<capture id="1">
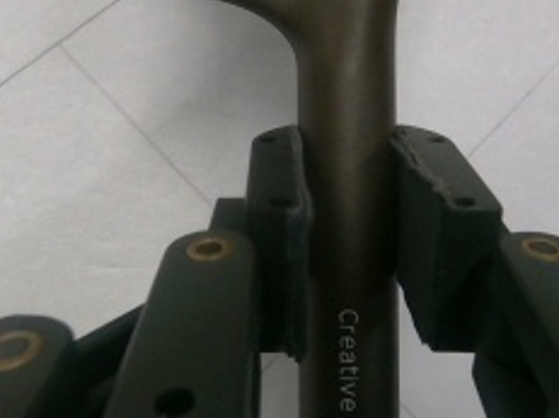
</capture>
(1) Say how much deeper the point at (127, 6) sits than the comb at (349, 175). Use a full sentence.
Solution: With the comb at (349, 175) set to zero depth, the point at (127, 6) sits at 4.2 cm.
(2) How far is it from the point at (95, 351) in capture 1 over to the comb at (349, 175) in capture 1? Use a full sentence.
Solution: In the real scene, the point at (95, 351) in capture 1 and the comb at (349, 175) in capture 1 are separated by 5.2 cm, point to point.
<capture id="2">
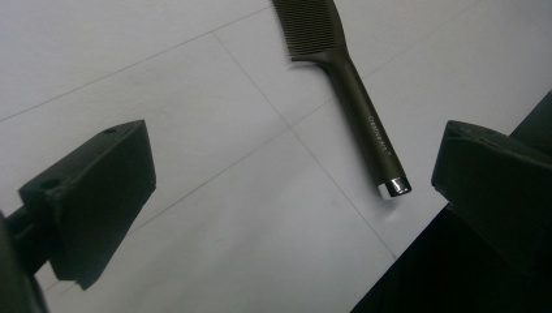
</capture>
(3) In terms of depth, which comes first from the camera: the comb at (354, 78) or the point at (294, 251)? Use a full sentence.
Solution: Of the comb at (354, 78) and the point at (294, 251), the camera is closer to the point at (294, 251).
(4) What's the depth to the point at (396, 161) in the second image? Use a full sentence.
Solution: The distance from the camera to the point at (396, 161) in the second image is 17.7 cm.
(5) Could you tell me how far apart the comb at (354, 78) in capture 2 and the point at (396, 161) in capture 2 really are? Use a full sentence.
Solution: The comb at (354, 78) in capture 2 and the point at (396, 161) in capture 2 are 6.5 cm apart.
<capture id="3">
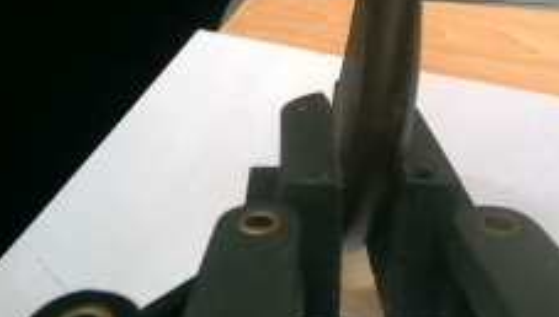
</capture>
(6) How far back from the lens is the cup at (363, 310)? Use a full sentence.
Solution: The range from the camera to the cup at (363, 310) is 27.4 cm.
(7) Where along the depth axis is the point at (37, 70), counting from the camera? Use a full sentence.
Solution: The camera is separated from the point at (37, 70) by 97.4 cm.
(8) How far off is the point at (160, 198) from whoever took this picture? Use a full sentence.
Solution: The distance between the lens and the point at (160, 198) is 48.8 cm.
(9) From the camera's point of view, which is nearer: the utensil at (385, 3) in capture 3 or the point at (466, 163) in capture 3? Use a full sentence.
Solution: Between the utensil at (385, 3) in capture 3 and the point at (466, 163) in capture 3, the lens is nearest to the utensil at (385, 3) in capture 3.
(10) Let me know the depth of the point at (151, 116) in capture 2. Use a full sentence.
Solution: Along the camera's viewing axis, the point at (151, 116) in capture 2 is 17.4 cm out.
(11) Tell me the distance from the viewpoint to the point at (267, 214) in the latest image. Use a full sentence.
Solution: The scene depth at the point at (267, 214) in the latest image is 7.6 cm.
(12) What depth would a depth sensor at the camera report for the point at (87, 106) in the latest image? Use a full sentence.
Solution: Along the camera's viewing axis, the point at (87, 106) in the latest image is 106.6 cm out.
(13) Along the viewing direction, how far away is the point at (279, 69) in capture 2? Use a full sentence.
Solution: The camera is separated from the point at (279, 69) in capture 2 by 20.7 cm.
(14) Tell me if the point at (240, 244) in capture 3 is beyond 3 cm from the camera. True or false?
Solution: True.
